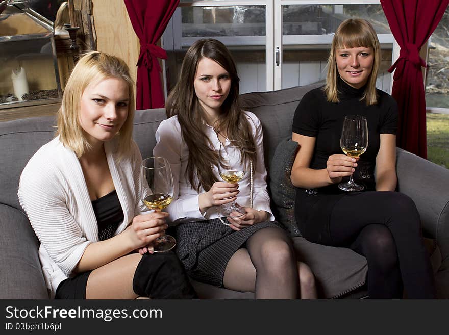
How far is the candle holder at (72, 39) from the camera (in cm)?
293.9
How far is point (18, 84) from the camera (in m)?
2.980
